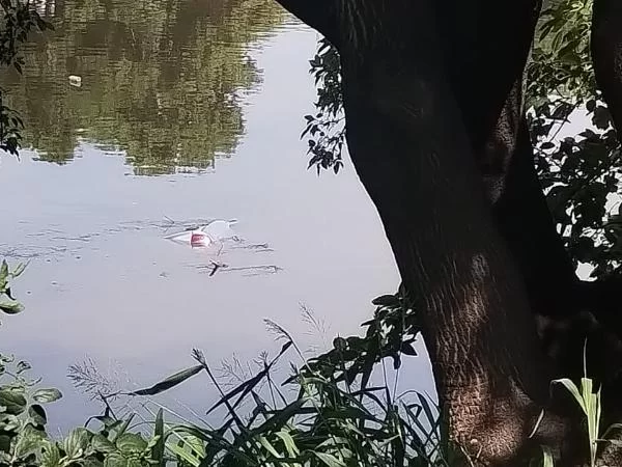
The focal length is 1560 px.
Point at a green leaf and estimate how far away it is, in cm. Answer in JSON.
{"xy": [170, 382], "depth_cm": 389.4}
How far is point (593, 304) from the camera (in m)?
4.726
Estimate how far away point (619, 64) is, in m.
4.119
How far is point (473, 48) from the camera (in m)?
4.681
